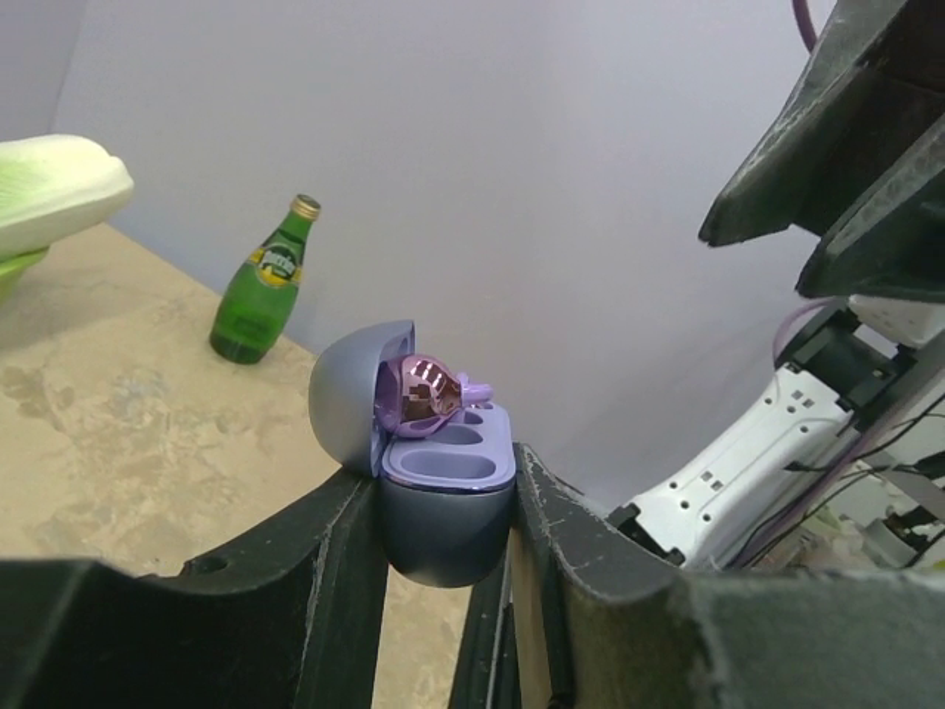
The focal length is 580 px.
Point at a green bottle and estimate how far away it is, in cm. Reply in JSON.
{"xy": [257, 303], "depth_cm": 57.5}
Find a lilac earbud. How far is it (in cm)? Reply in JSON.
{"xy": [418, 395], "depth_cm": 11.9}
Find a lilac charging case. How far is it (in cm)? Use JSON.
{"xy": [448, 483], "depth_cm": 10.6}
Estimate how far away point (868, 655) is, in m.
0.031
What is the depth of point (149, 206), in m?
0.731
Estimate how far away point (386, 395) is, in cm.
11.7
